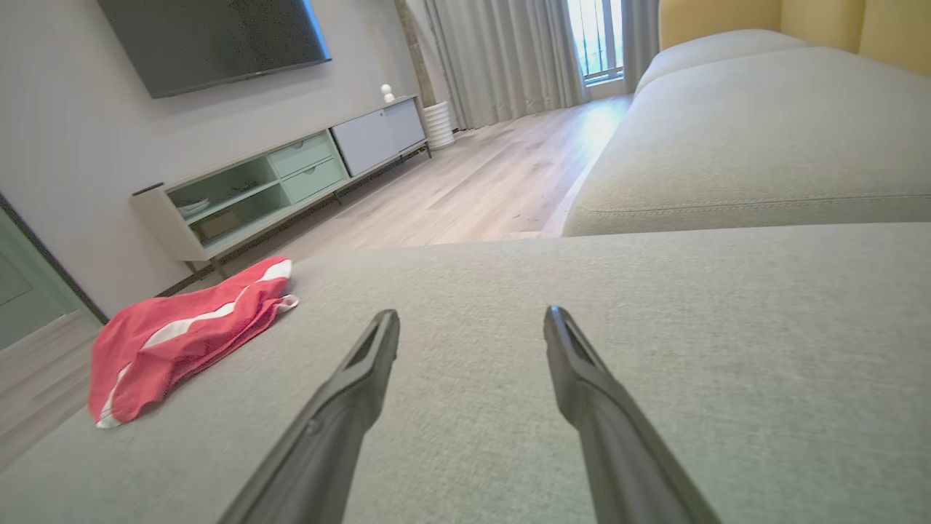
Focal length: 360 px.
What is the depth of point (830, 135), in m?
0.41
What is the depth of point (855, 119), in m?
0.43
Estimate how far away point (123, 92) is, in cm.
162.4
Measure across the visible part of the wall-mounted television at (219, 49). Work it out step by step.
True span ≈ 115.3 cm
Edge pixels: (125, 49), (326, 49)
Apparent span = 326 − 125 = 201 px
